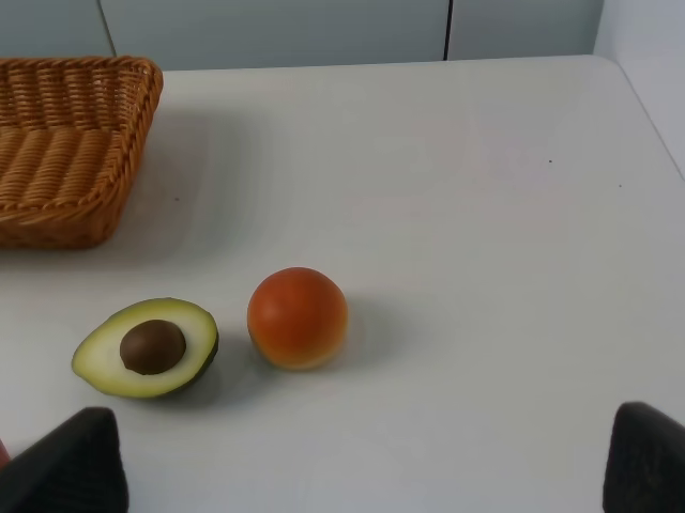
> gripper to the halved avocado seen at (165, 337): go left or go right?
Left, no doubt.
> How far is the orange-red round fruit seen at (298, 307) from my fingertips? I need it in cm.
Around 27.8 cm to the orange-red round fruit seen at (298, 307).
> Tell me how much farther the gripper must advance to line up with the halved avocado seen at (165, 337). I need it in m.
It's 0.246 m.
